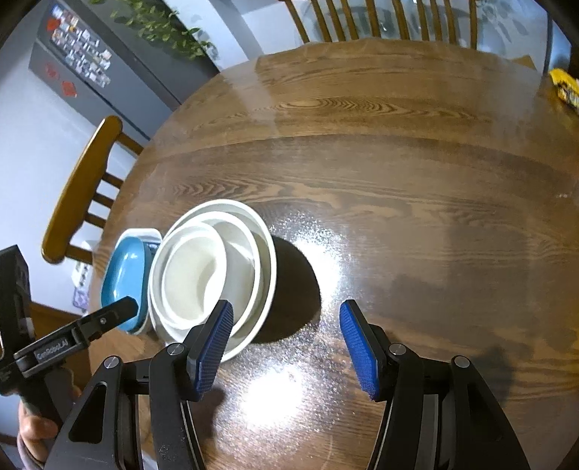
the spot at (436, 103) depth value = 217 mm
which farther the spot at (111, 144) vs the spot at (189, 181) = the spot at (111, 144)
distance between the spot at (111, 144) and the spot at (390, 372) = 725 mm
depth at the spot at (392, 161) = 210 mm
nearer to lens (the spot at (479, 230) / the spot at (390, 372)) = the spot at (390, 372)
